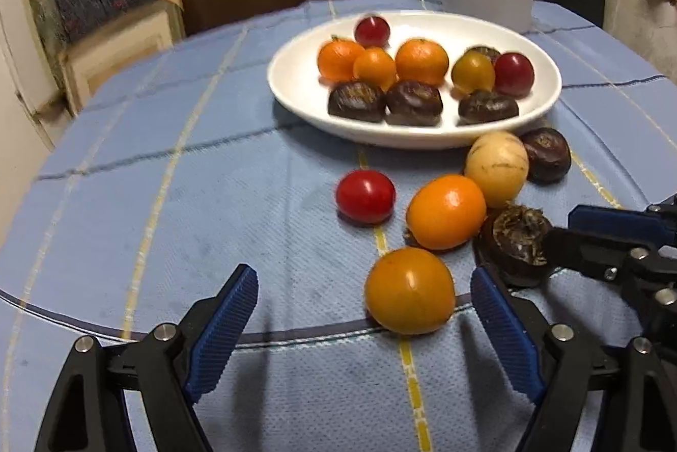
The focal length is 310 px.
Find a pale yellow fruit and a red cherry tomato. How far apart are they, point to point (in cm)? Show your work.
Pale yellow fruit: at (497, 168), depth ≈ 14.8 cm
Red cherry tomato: at (366, 196), depth ≈ 15.9 cm
Gap across the image ≈ 6.8 cm
Depth gap = 15.9 − 14.8 = 1.1 cm
Total distance = √(gap across the image² + depth gap²) = √(6.8² + 1.1²) = 6.9 cm
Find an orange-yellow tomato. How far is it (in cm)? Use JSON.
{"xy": [410, 291], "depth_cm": 11.3}
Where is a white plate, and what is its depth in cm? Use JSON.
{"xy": [292, 76], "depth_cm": 26.5}
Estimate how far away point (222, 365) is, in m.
0.075
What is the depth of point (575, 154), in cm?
19.9
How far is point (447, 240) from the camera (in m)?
0.143
